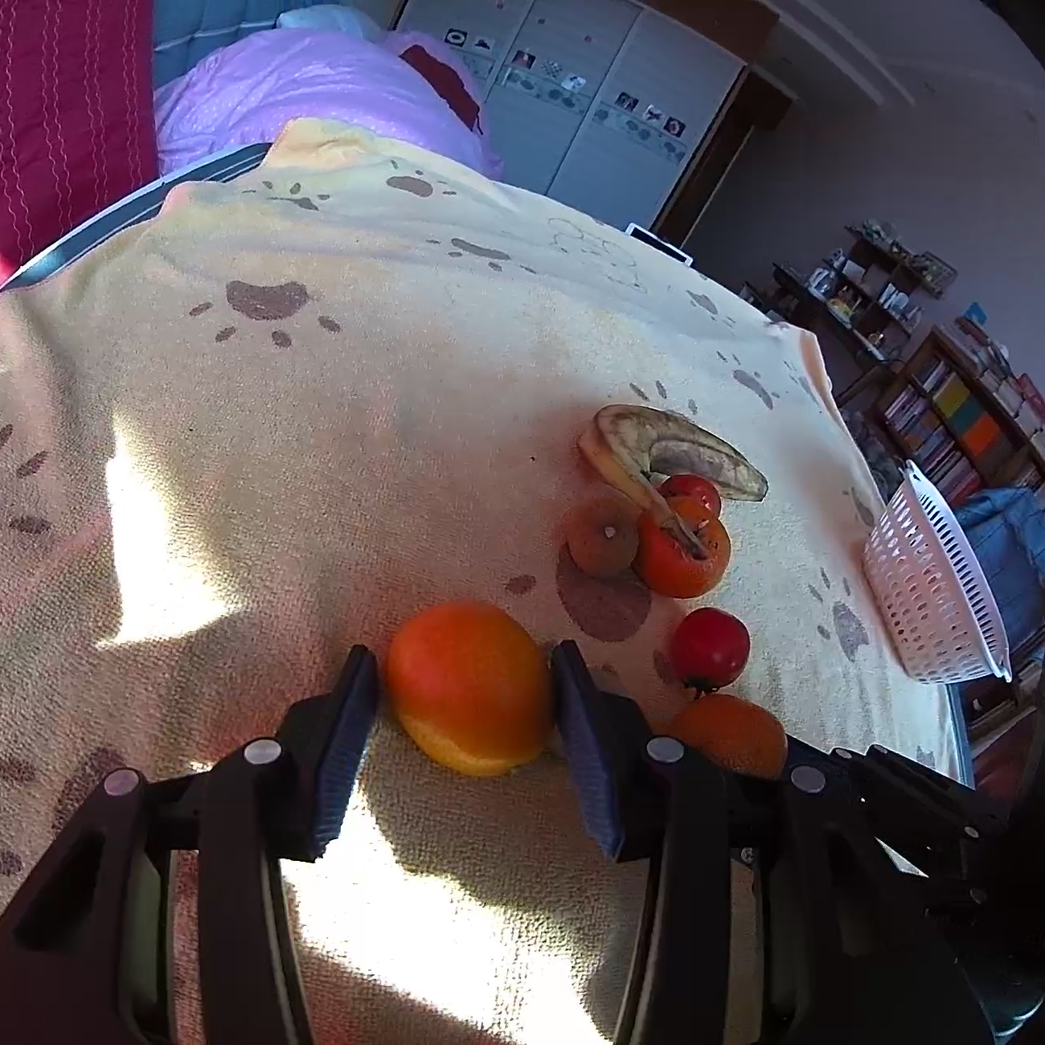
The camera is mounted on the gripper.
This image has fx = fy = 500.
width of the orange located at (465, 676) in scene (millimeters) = 37
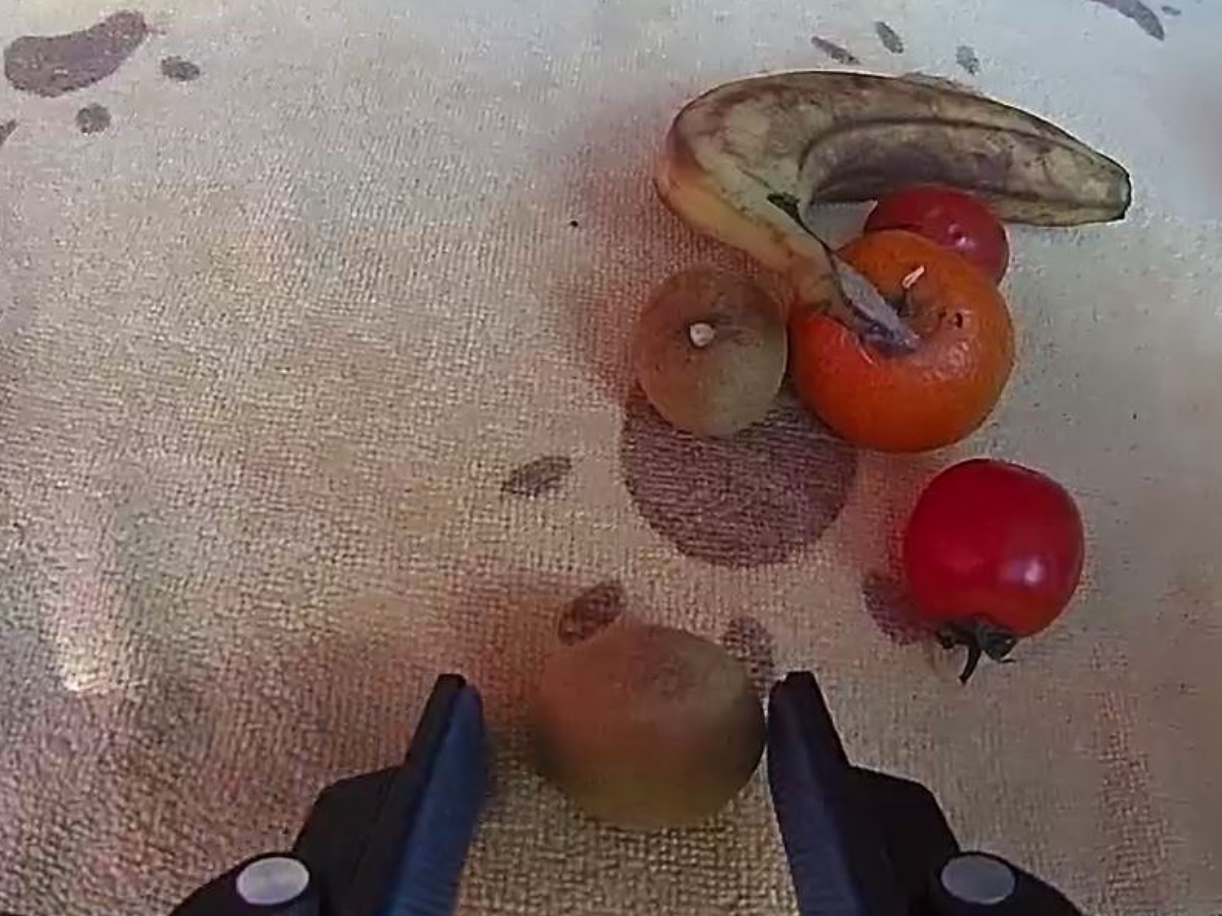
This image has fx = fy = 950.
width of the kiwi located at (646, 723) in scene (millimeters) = 29
